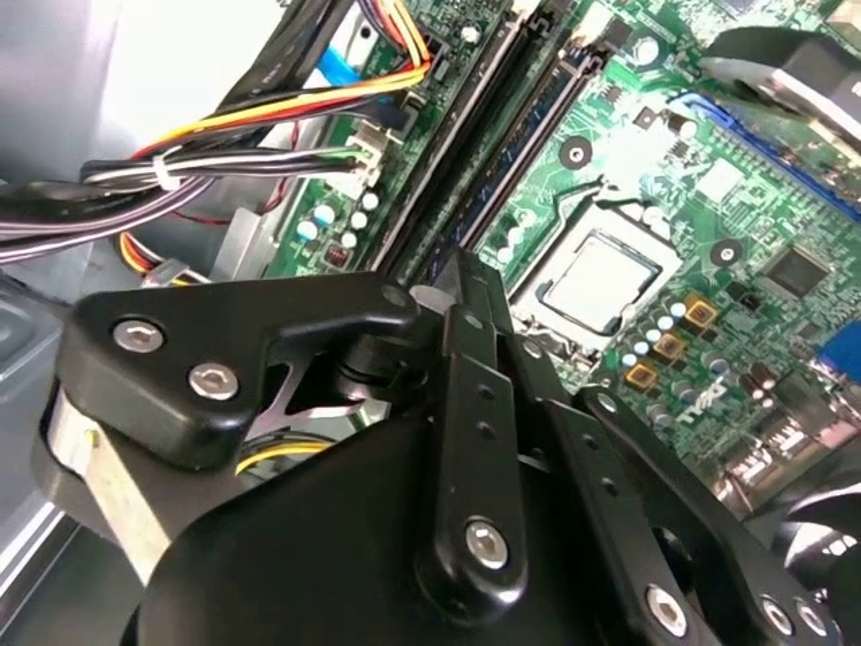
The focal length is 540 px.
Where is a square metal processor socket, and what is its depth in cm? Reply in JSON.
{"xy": [602, 272], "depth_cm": 21.2}
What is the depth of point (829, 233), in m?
0.205
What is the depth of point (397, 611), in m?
0.060
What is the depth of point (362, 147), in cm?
17.4
